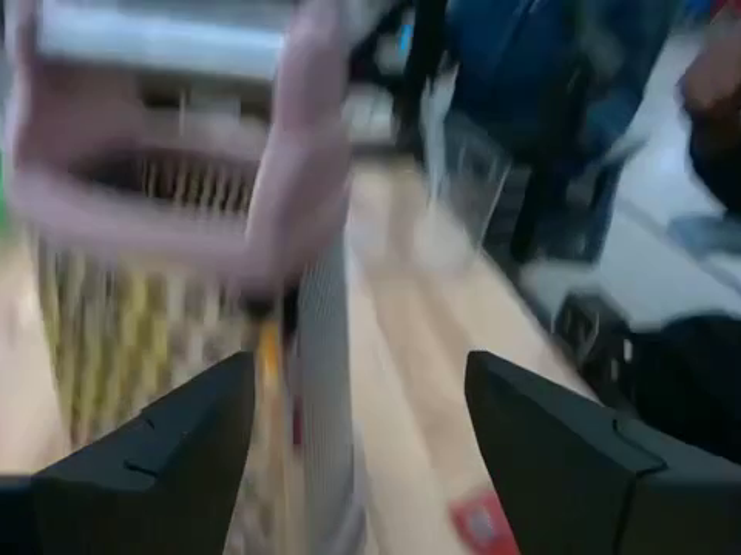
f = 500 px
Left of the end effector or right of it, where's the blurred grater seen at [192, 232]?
left
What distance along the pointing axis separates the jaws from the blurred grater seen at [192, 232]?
about 4.3 cm
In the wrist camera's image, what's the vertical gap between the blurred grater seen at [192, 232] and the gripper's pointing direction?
2.0 cm up
